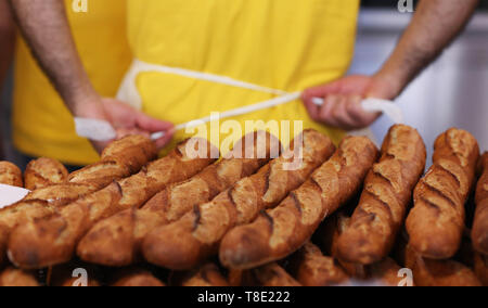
the baguette near (95, 209) distance from viewpoint ... 108.2cm
